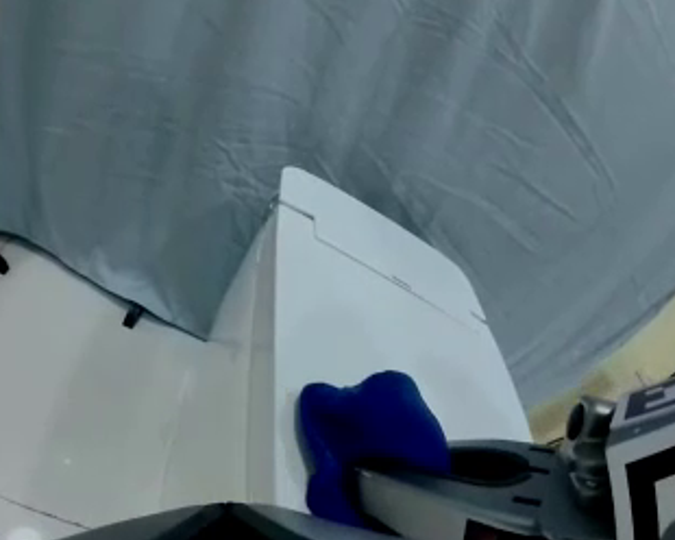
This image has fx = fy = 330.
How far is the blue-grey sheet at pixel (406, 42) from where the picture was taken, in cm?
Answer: 53.1 cm
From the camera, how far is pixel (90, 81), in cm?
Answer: 46.7 cm
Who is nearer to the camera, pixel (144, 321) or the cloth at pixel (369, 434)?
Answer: the cloth at pixel (369, 434)
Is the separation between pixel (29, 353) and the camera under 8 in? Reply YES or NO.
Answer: NO
